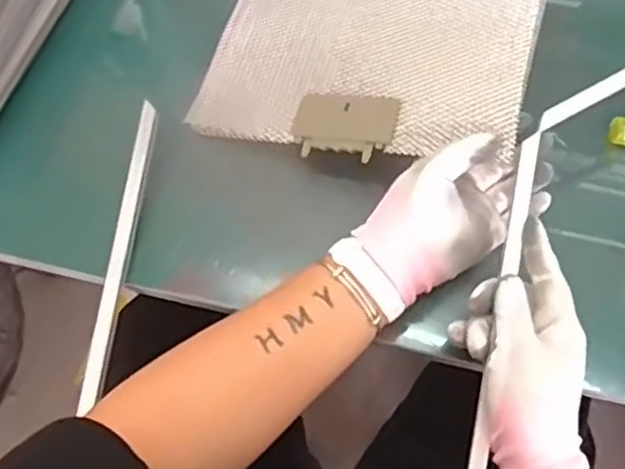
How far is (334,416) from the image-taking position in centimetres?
129.7

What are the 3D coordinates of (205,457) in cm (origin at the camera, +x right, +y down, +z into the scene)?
(-6.2, 13.3, 42.3)

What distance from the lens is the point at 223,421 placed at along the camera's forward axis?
0.43 m

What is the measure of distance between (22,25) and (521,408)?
0.50 metres

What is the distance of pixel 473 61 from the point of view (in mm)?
522

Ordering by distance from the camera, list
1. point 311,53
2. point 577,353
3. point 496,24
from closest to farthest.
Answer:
point 577,353, point 496,24, point 311,53

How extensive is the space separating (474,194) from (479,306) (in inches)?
3.59

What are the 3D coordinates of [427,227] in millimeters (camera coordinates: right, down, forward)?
(81, -5, 458)

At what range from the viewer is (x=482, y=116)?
49.7 cm

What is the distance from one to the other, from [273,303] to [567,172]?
2.363 ft

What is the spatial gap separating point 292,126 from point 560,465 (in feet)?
1.05

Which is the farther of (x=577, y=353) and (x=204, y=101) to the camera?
(x=204, y=101)

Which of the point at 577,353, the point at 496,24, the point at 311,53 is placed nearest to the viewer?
the point at 577,353

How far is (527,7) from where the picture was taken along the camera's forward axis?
0.52 metres

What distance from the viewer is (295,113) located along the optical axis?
0.56 metres

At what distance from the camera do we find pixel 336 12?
1.945 ft

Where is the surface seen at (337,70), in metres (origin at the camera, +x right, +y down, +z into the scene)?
(0.023, -0.140, 0.568)

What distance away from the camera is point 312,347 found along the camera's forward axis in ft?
1.47

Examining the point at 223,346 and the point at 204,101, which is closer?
the point at 223,346

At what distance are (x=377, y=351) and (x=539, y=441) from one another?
896 millimetres

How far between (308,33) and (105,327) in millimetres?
294

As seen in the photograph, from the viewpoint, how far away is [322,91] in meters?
0.56
